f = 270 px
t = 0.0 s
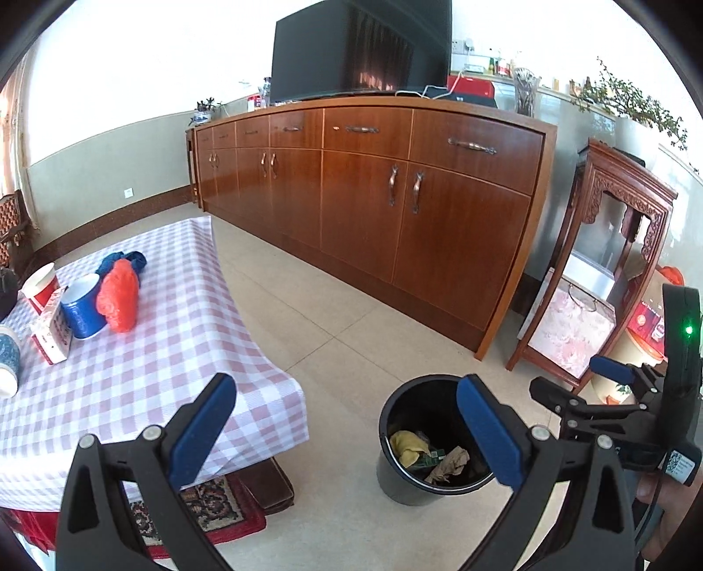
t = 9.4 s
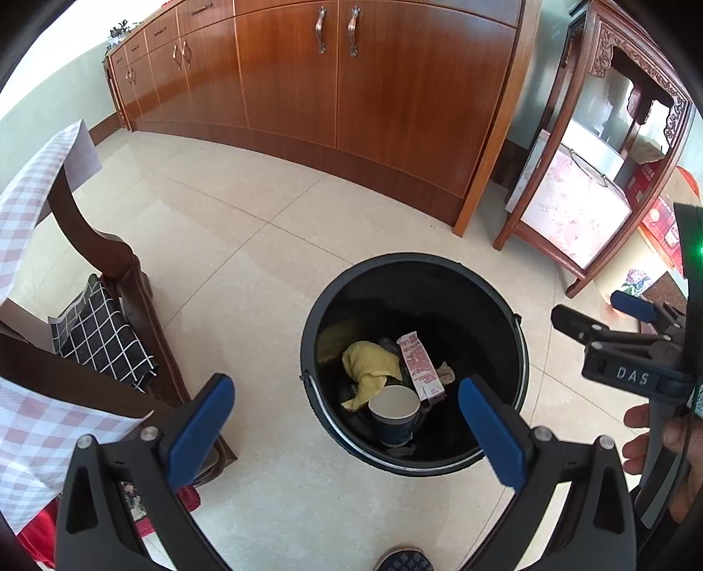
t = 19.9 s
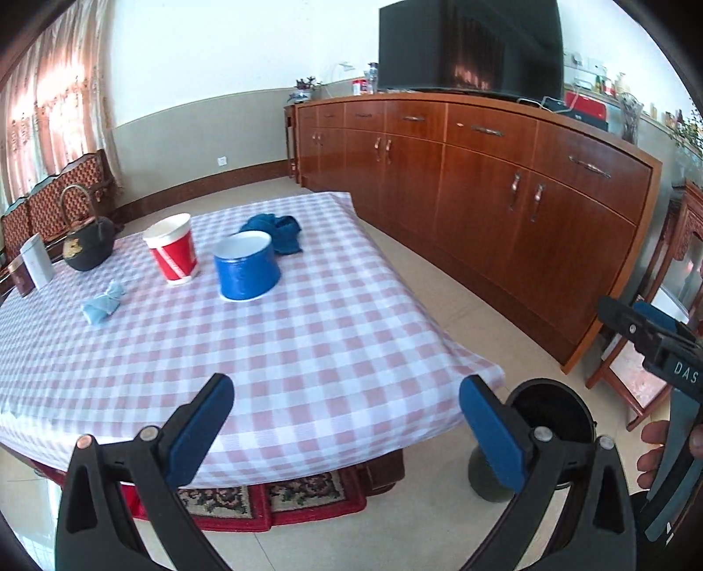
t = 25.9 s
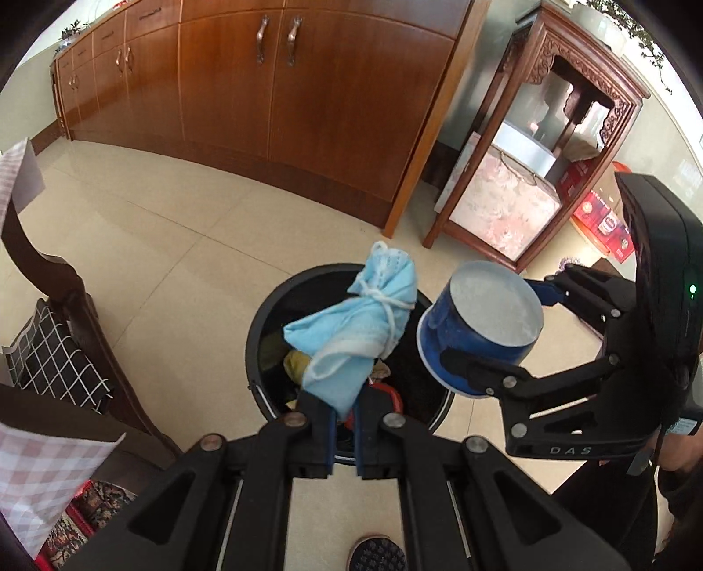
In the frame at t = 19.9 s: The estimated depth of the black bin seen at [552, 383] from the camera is 412 millimetres.
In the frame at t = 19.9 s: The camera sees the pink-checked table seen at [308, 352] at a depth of 234 millimetres.
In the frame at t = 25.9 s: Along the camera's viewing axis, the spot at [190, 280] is 558 millimetres out.
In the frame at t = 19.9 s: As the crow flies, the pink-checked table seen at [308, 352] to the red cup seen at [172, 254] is 222 millimetres.
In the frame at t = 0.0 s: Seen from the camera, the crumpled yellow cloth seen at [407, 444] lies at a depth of 506 millimetres.
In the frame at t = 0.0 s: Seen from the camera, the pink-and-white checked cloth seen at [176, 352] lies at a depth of 224 millimetres.
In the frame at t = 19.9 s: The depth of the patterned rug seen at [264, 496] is 389 millimetres.
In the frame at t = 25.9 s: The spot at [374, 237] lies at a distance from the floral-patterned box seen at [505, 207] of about 381 millimetres.
